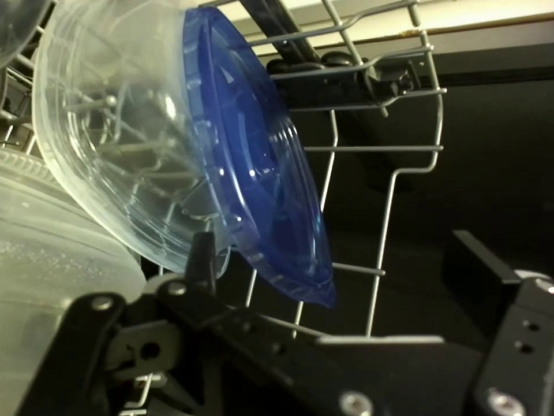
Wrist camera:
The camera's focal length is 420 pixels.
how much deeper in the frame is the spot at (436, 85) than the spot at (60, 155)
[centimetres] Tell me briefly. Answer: 13.1 centimetres.
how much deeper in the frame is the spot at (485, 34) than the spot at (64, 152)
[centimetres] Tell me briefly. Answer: 12.5 centimetres.
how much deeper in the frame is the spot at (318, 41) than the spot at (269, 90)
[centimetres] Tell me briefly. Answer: 5.6 centimetres.
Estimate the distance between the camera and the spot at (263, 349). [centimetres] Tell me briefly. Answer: I'd estimate 8.5 centimetres.
